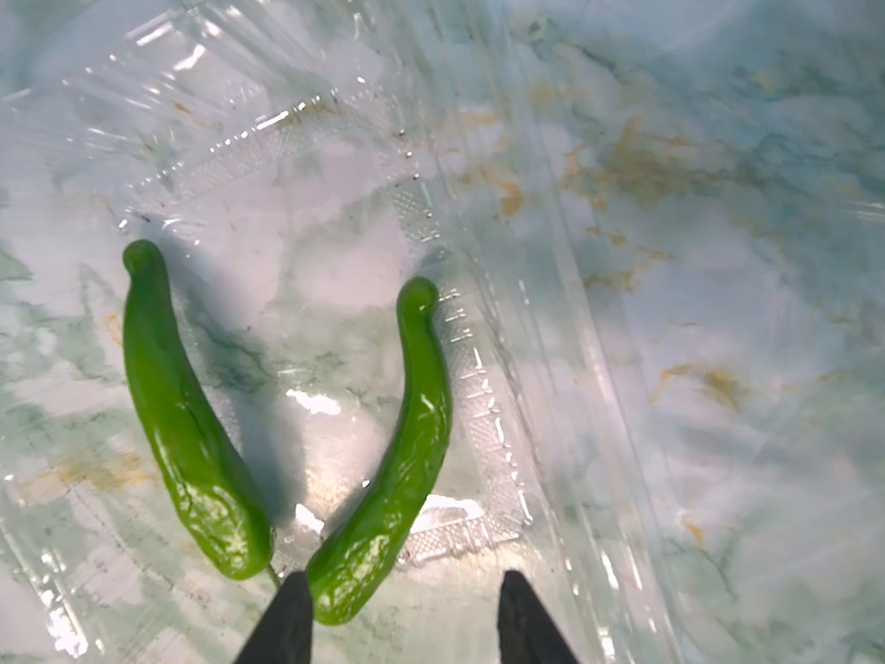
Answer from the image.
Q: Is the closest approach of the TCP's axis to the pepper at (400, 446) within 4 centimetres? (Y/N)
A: Y.
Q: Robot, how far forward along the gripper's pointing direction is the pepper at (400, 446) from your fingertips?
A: 5.8 centimetres along the approach axis.
